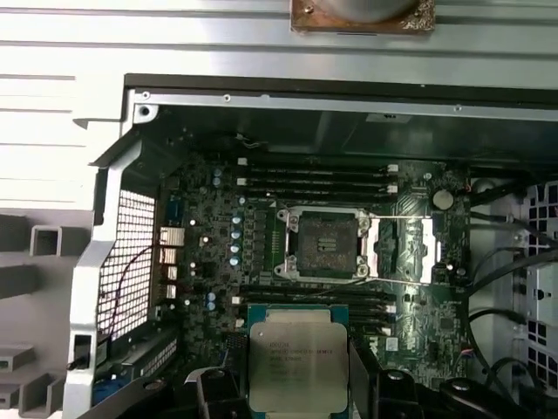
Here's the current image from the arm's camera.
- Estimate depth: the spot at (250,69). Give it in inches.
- around 15.1 in
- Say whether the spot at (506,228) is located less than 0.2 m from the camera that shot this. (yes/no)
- no
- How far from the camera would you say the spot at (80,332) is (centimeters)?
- around 20.0 cm
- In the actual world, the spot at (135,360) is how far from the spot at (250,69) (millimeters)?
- around 308 mm
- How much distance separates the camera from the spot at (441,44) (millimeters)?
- around 382 mm
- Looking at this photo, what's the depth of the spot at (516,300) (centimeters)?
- around 35.4 cm
